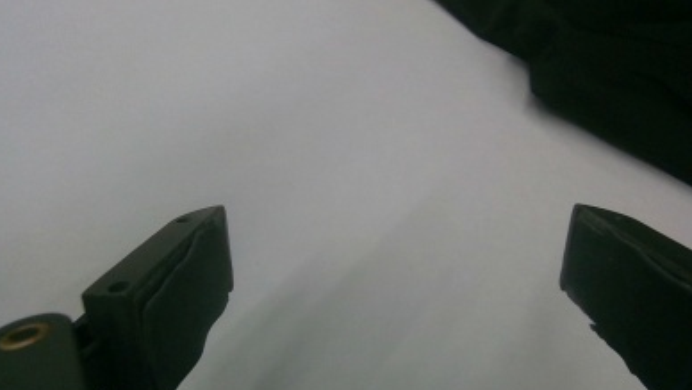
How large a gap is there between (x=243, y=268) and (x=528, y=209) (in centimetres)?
11.9

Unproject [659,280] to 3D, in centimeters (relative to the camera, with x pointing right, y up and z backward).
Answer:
(5.5, -1.5, -6.6)

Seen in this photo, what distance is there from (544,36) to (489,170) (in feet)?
0.332

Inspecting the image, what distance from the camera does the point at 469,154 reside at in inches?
6.92

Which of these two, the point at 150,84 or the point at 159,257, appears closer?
the point at 159,257

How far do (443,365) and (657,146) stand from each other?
15.7 centimetres

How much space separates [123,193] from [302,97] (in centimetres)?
8.7

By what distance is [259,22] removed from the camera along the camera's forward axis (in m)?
0.213

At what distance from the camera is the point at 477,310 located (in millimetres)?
137

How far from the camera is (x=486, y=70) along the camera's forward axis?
0.686 ft

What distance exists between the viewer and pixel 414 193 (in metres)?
0.162

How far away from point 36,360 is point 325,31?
7.80 inches

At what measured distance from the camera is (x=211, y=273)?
86 mm

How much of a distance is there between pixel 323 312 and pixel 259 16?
0.167 meters

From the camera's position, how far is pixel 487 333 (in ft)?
0.435

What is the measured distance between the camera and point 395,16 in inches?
8.97

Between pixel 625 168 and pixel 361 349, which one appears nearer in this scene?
pixel 361 349

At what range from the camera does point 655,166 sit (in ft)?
0.597

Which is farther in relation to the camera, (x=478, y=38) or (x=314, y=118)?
(x=478, y=38)

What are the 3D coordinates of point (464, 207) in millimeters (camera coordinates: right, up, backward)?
(50, -5, -160)

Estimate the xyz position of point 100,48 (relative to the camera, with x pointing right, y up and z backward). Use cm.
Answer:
(-11.9, 7.1, -19.1)

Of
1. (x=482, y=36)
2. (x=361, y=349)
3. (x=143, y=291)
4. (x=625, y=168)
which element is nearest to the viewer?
(x=143, y=291)

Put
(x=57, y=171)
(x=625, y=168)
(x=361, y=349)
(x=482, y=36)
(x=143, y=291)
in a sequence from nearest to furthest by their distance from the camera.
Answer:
(x=143, y=291), (x=361, y=349), (x=57, y=171), (x=625, y=168), (x=482, y=36)
